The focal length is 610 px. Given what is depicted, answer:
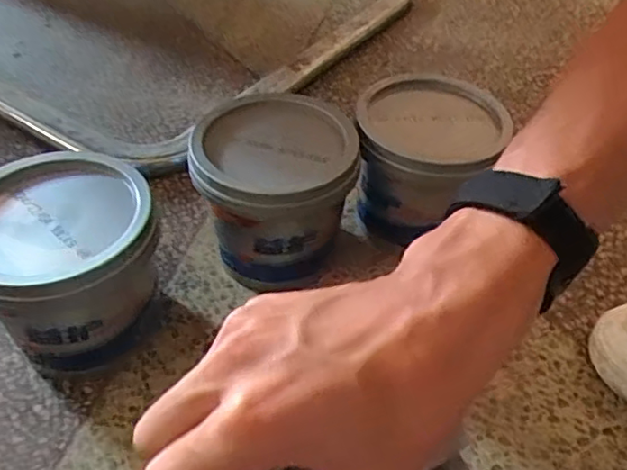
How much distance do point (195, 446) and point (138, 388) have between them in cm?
23.8

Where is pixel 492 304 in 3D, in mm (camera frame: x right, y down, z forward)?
(68, 27, 231)

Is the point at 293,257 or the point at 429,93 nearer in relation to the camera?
the point at 293,257

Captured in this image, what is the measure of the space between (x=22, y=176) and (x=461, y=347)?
0.33 metres

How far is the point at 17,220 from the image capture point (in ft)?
1.30

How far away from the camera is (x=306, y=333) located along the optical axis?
8.94 inches

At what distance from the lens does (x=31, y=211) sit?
40.3cm

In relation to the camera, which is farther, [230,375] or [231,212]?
[231,212]

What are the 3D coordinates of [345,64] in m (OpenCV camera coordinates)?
(0.039, -0.208, 0.744)

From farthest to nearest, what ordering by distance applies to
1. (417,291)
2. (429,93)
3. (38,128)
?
(38,128) > (429,93) > (417,291)

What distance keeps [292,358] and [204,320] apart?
27.0 cm

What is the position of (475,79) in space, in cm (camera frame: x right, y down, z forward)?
(19.7, -18.9, 74.0)

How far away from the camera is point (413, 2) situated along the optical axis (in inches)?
33.38

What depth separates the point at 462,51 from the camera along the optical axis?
2.534ft

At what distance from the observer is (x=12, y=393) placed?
429mm

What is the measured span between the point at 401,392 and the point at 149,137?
0.49 meters

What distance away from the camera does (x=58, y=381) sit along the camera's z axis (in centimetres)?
43.3

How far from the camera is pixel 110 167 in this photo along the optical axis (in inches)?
16.82

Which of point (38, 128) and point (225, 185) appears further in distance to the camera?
point (38, 128)

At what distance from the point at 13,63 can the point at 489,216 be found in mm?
669

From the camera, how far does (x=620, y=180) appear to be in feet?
0.83

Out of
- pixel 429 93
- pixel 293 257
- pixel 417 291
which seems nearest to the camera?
pixel 417 291

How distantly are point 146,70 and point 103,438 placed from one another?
18.53 inches
